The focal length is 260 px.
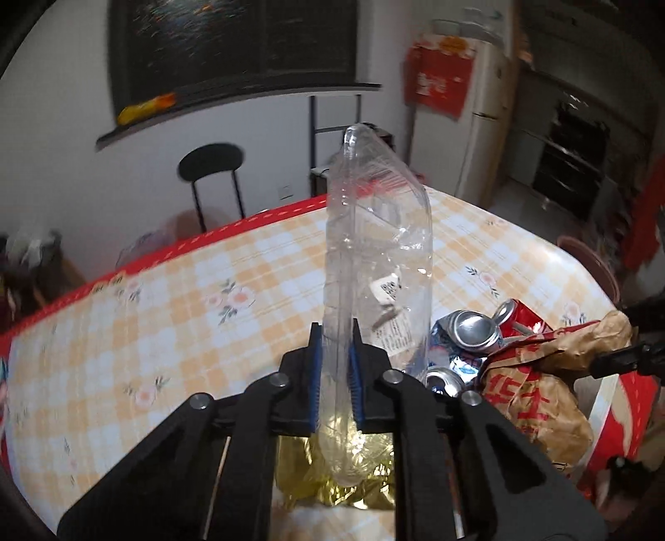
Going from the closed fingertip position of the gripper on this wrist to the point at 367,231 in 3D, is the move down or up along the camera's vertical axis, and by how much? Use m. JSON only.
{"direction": "up", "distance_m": 0.057}

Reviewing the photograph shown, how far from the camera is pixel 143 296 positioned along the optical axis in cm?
29.0

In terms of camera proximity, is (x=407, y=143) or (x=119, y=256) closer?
(x=119, y=256)

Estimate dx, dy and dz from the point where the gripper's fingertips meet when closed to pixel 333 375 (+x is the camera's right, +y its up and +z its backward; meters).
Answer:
(0.001, -0.010, 0.031)

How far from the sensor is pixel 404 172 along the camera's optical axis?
0.537 ft

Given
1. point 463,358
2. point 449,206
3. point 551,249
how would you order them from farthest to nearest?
point 449,206 > point 551,249 > point 463,358

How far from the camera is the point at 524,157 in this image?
7.510 feet

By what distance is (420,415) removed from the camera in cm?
6.0

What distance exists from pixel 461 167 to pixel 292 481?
1724 millimetres

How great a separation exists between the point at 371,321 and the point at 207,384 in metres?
0.181

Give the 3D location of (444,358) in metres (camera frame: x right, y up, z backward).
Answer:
(0.103, -0.084, -0.209)

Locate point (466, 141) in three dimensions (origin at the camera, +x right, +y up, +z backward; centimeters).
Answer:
(82.7, 77.2, -128.9)

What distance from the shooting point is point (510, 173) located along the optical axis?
2546 mm

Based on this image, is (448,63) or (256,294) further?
(448,63)

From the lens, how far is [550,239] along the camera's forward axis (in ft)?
5.640

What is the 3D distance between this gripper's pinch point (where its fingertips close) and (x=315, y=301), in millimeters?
168

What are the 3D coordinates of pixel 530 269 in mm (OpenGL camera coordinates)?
(331, -5, -334)

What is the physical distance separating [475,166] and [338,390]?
1.757 m

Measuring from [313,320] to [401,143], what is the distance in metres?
1.870

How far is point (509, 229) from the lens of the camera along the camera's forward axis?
39.6cm

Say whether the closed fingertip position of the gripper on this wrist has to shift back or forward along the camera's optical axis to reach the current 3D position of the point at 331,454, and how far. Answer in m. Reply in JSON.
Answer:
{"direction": "back", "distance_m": 0.037}

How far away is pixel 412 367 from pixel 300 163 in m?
1.355

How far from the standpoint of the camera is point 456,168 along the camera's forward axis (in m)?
1.446

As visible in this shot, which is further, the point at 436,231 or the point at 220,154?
the point at 220,154

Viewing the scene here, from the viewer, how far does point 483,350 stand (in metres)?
0.193

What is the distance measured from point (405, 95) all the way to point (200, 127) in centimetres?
140.8

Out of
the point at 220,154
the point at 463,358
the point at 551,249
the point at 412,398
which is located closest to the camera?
the point at 412,398
